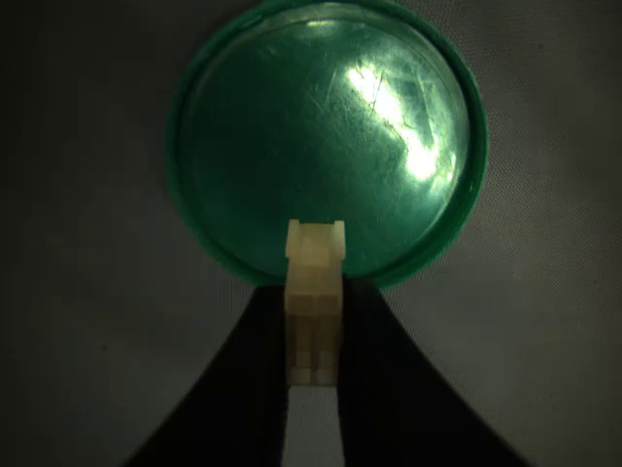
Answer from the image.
the point at <127, 312> depth: 20.8 cm
the point at <461, 337> z-depth: 21.6 cm
depth at the point at <509, 276>: 20.6 cm
depth of the point at <591, 438>: 23.5 cm
the point at <163, 362> camera depth: 21.7 cm
